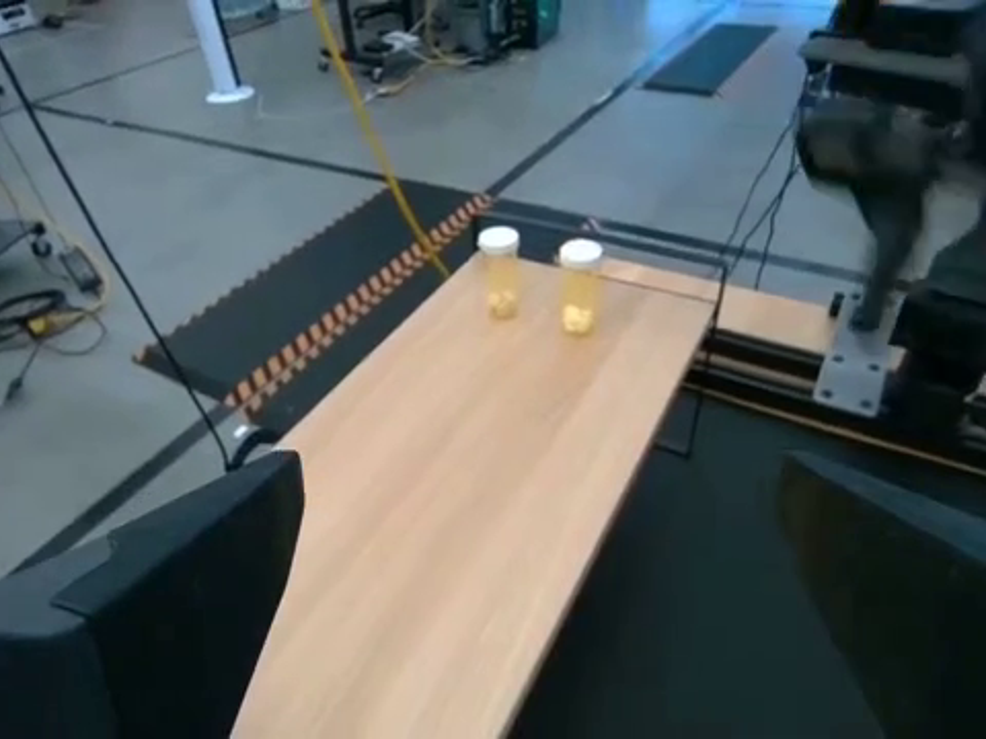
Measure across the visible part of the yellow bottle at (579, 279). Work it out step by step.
Physical span ≈ 6.4 cm
Endpoints: (576, 333), (582, 239)
Span in pixels = √((582 - 576)² + (333 - 239)²) = 94 px
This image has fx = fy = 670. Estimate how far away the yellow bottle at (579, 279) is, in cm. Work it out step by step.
Distance from the camera = focal length · physical span / span in pixels = 670 · 6.4 / 94 = 45.6 cm
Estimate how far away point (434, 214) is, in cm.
280.4
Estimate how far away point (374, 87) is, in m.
4.13
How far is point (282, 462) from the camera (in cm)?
10.1
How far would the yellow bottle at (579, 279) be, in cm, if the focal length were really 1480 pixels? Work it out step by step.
Distance from the camera = focal length · physical span / span in pixels = 1480 · 6.4 / 94 = 100.8 cm
